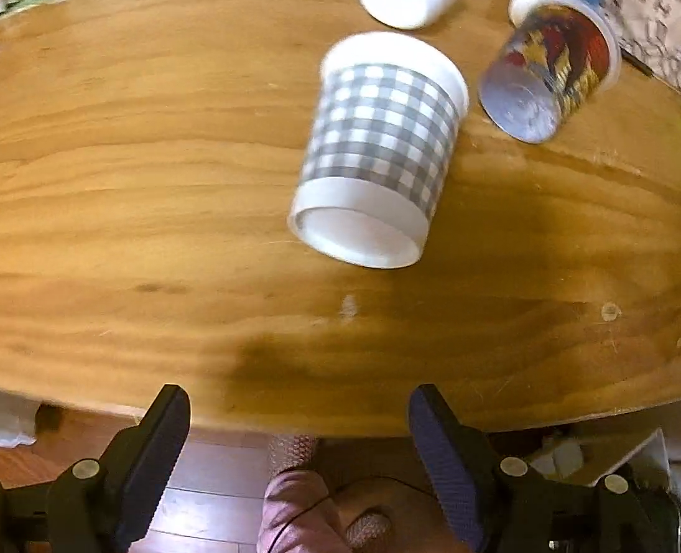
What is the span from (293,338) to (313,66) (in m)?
0.179

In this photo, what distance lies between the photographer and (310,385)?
14.9cm

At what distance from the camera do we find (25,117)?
0.194m

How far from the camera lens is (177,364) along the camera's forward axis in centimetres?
14.5

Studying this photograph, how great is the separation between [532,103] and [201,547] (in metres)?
1.003

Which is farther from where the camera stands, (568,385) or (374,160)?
(568,385)

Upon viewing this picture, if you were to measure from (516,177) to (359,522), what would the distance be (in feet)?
2.630

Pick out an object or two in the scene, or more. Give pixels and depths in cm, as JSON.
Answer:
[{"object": "grey-and-white checked cup", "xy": [382, 145], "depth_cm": 13.4}, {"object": "wooden table", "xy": [77, 201], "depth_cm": 17.0}]

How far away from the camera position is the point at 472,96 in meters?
0.232

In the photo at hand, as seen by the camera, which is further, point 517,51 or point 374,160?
point 517,51

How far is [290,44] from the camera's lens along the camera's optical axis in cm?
23.6

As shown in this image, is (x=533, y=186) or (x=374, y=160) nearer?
(x=374, y=160)

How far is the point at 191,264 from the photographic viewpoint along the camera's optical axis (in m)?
0.163

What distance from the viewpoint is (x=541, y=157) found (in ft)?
0.715

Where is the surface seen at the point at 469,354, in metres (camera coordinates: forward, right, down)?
(0.161, 0.058, 0.034)

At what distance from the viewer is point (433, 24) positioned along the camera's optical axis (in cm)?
27.1

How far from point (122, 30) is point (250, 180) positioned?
8.80 inches

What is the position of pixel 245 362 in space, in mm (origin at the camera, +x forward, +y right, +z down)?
(149, -38, 35)
